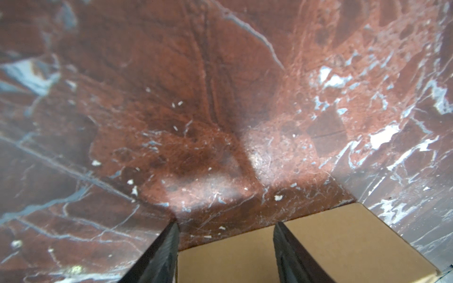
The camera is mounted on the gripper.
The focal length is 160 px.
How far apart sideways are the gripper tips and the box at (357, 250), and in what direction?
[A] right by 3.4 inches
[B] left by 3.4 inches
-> A
